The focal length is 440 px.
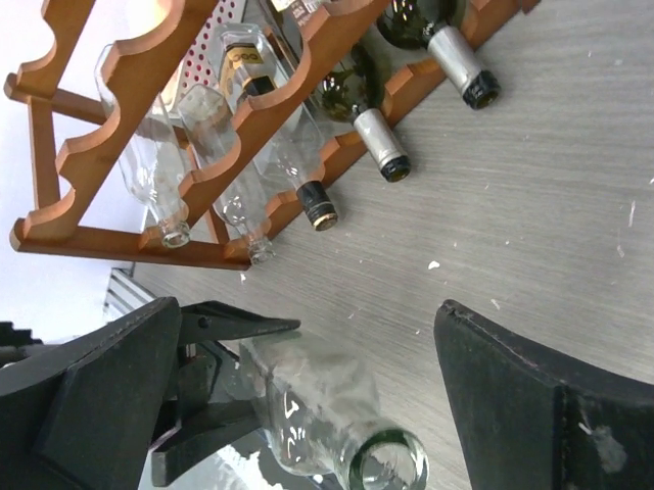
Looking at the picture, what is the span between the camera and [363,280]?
1.488 feet

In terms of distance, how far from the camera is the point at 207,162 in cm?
55.6

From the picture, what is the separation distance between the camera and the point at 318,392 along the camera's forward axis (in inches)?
7.87

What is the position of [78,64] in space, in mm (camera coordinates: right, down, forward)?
(-427, -309, 741)

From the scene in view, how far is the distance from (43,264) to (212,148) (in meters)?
0.460

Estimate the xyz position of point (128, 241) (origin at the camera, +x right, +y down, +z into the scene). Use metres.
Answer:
(-0.211, -0.004, 0.461)

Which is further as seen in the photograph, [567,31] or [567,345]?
[567,31]

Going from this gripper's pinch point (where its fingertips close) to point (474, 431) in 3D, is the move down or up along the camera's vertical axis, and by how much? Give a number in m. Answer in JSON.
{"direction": "down", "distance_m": 0.027}

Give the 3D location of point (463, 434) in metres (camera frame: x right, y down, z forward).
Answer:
(0.037, 0.052, 0.121)

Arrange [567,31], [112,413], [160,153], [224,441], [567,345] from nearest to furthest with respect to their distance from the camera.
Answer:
1. [112,413]
2. [224,441]
3. [567,345]
4. [567,31]
5. [160,153]

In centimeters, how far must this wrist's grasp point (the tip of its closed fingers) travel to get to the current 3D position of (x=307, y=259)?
36.2

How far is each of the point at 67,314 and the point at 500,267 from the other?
31.67 inches

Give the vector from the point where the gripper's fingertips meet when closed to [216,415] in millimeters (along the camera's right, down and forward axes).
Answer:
(-71, 102, 161)

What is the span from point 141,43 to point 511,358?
0.292m

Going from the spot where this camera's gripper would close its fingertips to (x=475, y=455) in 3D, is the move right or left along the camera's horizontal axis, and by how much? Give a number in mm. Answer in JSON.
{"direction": "right", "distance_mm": 45}

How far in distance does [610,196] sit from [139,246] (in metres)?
0.429

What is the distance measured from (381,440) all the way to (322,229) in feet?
1.044

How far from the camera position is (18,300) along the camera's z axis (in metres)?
0.757

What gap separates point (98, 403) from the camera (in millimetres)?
92

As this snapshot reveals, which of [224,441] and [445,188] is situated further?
[445,188]

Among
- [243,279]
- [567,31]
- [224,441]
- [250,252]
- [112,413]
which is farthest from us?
[243,279]

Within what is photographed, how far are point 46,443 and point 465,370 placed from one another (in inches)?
3.79

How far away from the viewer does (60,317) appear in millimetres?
824

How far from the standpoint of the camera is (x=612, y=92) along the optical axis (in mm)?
323

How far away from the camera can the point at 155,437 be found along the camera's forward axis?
0.276 m

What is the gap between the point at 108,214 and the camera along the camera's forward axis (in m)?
0.839

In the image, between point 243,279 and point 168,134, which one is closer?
point 168,134
